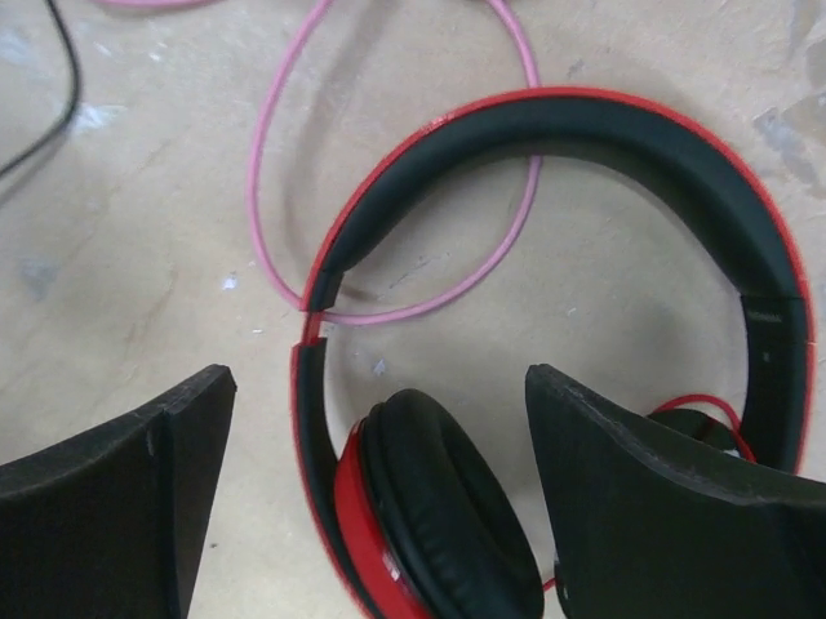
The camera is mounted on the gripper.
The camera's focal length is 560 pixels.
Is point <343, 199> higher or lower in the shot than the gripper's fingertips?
higher
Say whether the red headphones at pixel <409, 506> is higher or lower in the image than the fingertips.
lower
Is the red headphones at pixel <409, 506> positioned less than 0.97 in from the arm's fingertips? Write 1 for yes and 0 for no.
0
